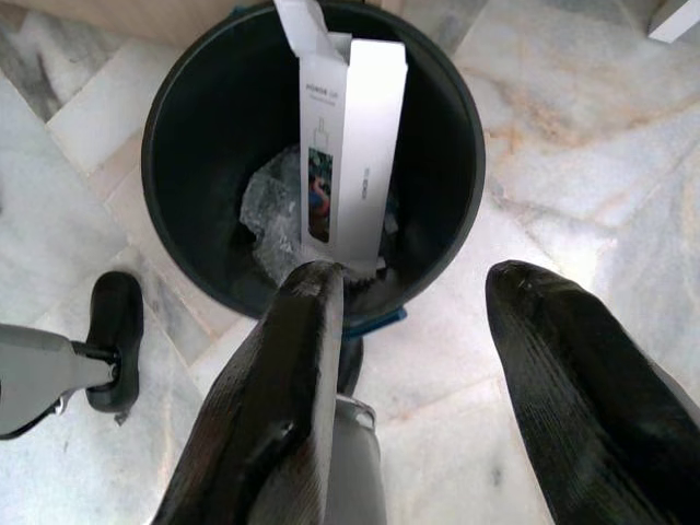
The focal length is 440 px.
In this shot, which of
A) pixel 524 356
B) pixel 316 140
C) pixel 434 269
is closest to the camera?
pixel 524 356

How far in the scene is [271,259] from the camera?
58.8 centimetres

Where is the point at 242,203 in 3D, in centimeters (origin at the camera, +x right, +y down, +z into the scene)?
(-14.6, -7.0, 59.6)

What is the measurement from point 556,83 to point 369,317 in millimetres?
523

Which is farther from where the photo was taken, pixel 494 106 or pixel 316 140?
pixel 494 106

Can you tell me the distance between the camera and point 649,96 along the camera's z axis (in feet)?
2.20

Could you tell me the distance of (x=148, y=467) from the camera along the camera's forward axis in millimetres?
625

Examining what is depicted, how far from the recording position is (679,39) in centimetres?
67.6

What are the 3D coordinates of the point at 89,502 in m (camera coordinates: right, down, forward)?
(-0.371, 0.351, 0.622)

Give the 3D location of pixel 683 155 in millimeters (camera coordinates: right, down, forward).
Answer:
(505, -152, 664)

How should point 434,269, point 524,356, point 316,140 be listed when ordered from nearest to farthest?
point 524,356 → point 434,269 → point 316,140

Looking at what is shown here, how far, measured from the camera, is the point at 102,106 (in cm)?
67.5

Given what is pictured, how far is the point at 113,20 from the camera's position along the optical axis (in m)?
0.57

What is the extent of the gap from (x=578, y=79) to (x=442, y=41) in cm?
21.6

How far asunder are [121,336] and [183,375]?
0.10 m

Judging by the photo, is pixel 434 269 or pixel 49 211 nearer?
pixel 434 269

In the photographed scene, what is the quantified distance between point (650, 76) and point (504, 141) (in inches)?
9.81

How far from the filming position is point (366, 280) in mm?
595

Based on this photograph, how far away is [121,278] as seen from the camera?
638mm

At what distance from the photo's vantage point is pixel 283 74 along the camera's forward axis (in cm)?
46.4

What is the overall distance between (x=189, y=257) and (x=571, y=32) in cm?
65.8

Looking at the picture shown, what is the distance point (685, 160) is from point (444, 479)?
23.51 inches
